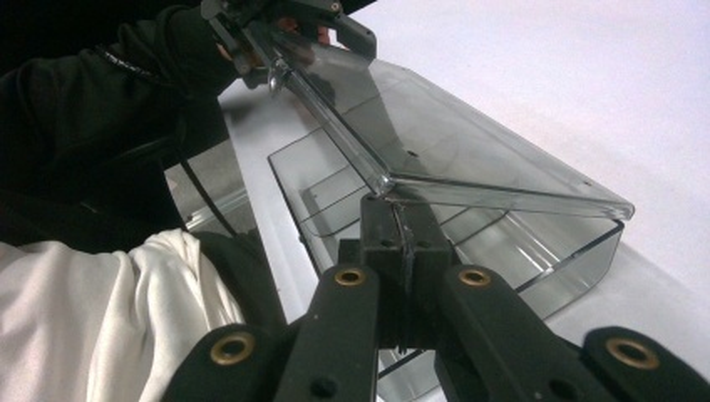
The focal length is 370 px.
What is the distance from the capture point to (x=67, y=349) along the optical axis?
0.657ft

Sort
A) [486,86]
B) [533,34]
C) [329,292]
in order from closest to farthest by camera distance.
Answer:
1. [329,292]
2. [486,86]
3. [533,34]

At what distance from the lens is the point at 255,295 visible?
0.300 meters

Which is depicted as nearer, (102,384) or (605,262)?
(605,262)

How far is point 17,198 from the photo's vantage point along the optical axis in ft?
0.968

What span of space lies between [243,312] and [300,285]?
0.090 m

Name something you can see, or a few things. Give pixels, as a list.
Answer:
- hinged lid (469, 139)

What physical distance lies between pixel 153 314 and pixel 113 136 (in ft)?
0.759

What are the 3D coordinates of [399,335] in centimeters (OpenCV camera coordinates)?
(1.0, 3.1, 8.3)

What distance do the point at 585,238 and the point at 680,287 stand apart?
43 mm

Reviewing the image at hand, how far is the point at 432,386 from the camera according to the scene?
0.161 metres

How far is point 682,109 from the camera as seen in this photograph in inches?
9.03

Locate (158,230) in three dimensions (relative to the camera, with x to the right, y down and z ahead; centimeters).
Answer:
(-22.7, 3.4, 42.0)

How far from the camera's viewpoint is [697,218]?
18.2 centimetres

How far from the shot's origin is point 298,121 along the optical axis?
377 millimetres

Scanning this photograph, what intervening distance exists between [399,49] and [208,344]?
408mm

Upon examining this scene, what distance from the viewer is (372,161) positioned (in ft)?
0.317

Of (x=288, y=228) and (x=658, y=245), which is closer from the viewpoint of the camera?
(x=658, y=245)
